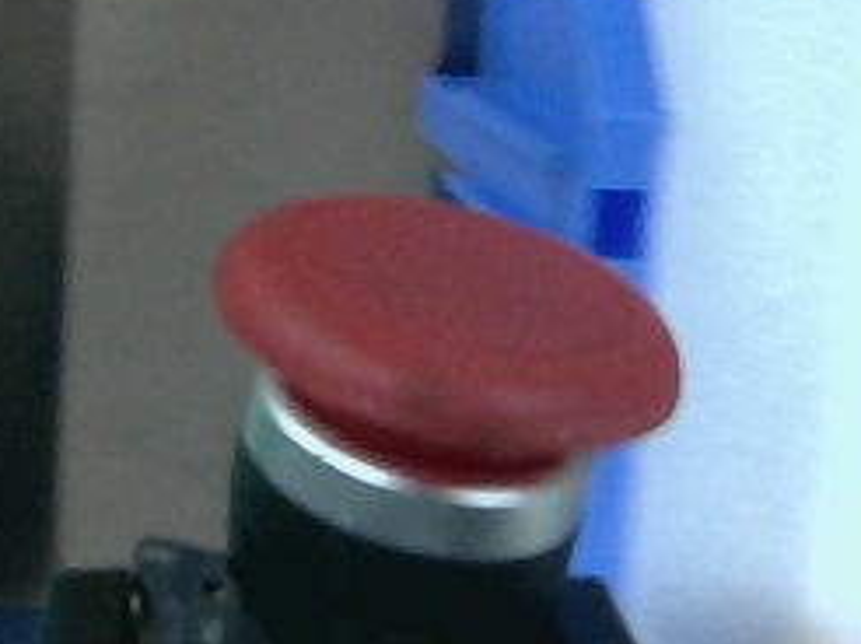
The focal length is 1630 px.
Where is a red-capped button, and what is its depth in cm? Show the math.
Position in the image: (446, 334)
Opposite edges: (217, 266), (666, 416)
Apparent size = sqrt((666 - 217)**2 + (416 - 266)**2) = 473 px
Real size ~ 4.0 cm
Depth = focal length * real size / apparent size = 1630 * 4.0 / 473 = 13.8 cm
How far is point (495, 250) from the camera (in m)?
0.15
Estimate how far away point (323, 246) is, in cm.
14.8
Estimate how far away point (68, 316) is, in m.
0.38
